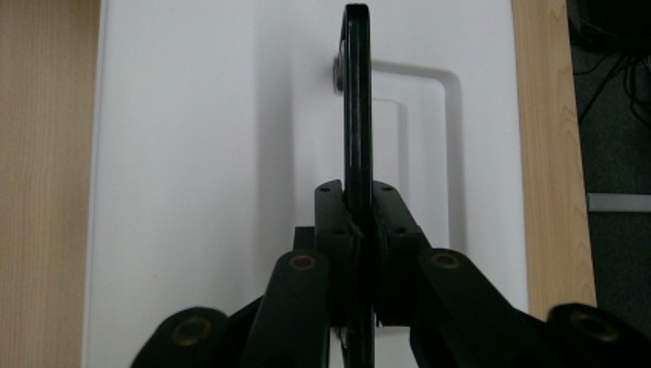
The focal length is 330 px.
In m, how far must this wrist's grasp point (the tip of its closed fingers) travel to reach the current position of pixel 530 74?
0.378

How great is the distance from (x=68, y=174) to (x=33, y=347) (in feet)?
0.427

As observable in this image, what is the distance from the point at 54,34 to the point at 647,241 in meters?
1.742

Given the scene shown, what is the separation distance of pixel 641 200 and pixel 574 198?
3.924ft

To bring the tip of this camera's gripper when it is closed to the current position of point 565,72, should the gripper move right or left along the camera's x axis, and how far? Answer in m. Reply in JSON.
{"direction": "right", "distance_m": 0.279}

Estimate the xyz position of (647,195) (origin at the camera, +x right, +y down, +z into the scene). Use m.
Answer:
(1.186, 0.044, 1.222)

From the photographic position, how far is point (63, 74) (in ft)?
0.872

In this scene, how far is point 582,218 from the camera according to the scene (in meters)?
0.386

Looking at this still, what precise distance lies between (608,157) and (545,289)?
3.793ft

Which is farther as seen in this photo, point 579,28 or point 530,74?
point 579,28

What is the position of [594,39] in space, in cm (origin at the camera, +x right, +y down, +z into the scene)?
(99.8, -53.5, 122.5)

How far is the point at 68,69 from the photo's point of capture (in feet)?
0.876

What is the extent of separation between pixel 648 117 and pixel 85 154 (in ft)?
5.731

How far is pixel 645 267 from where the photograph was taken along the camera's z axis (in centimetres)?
121.9

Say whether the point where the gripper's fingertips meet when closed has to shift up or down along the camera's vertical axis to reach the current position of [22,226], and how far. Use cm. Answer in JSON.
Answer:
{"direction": "down", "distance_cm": 2.6}

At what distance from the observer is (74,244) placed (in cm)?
25.7

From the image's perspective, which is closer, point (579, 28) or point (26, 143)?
point (26, 143)

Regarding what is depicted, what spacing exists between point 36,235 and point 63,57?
0.467 ft

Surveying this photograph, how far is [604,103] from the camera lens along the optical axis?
3.963 feet

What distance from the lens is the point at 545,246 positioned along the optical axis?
37.0 cm

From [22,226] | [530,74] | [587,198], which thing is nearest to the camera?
[22,226]

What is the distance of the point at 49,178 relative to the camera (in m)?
0.257

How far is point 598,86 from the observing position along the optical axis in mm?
1208

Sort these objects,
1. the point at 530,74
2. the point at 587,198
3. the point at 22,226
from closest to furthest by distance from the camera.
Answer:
the point at 22,226 → the point at 530,74 → the point at 587,198

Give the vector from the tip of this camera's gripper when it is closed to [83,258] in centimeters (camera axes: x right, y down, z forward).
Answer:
(-19.7, 5.2, 14.6)

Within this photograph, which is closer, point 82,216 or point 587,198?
point 82,216

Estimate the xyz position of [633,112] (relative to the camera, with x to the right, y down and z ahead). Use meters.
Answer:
(1.152, -0.265, 1.239)
